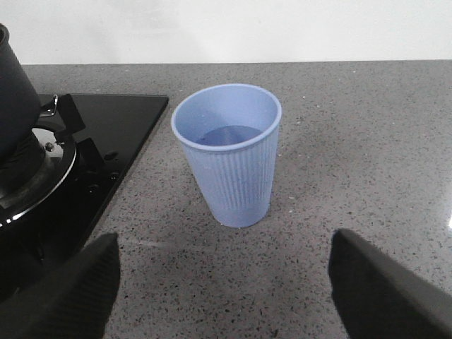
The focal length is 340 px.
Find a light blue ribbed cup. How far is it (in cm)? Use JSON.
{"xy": [229, 151], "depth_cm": 22.7}
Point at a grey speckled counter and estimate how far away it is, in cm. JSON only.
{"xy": [353, 141], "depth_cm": 37.7}
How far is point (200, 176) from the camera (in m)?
0.26
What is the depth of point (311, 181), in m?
0.34
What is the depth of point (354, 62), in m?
0.49
